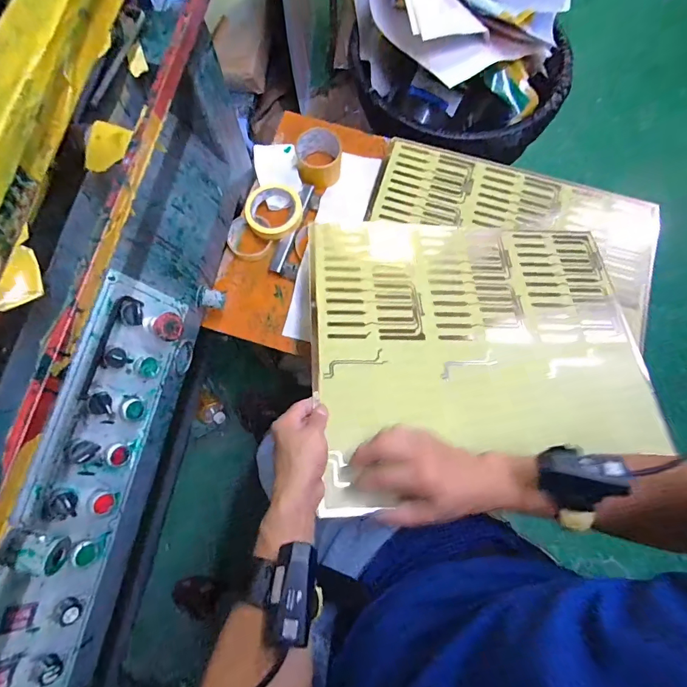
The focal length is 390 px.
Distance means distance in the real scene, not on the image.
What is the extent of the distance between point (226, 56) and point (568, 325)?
1436mm

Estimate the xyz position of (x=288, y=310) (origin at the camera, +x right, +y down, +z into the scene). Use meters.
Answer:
(-0.097, -0.057, 0.683)

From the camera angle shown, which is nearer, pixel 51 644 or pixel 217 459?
pixel 51 644

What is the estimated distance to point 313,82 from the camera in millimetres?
1711

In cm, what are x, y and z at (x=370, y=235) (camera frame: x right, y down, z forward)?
(4.4, -17.3, 63.0)

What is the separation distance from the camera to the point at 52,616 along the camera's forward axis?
0.440 metres

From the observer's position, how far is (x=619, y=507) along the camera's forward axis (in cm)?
35.7

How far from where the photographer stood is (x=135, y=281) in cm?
50.9

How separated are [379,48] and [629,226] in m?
0.702

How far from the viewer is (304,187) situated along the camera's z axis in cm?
71.7

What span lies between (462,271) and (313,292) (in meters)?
0.240

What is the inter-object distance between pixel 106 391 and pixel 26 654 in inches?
11.68

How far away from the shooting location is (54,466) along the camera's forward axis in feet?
1.435

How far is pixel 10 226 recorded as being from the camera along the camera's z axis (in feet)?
1.019

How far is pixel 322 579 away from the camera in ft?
1.536

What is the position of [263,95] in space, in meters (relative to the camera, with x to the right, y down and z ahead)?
(-0.294, -0.913, 1.443)

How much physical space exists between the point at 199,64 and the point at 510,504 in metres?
0.623

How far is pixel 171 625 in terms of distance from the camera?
109.7 centimetres

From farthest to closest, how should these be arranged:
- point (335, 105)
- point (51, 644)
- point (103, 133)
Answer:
1. point (335, 105)
2. point (51, 644)
3. point (103, 133)

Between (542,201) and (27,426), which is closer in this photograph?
(27,426)

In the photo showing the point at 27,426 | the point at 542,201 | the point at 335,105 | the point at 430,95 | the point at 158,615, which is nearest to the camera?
the point at 27,426

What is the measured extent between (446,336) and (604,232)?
378 millimetres
